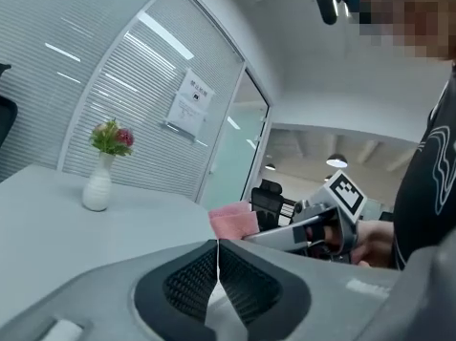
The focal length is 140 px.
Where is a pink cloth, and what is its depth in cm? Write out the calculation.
Position in the image: (234, 221)
Edges: (212, 227), (256, 215)
Size in the image = √((256 − 212)² + (227 − 215)²) = 46 px
Real size ≈ 5.7 cm
Distance from the camera = focal length × real size / size in the image = 140 × 5.7 / 46 = 17.3 cm
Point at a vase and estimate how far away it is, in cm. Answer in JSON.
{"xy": [96, 194], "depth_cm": 39.0}
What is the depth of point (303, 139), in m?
3.967
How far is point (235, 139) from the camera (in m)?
1.869
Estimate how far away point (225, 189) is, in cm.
188.6
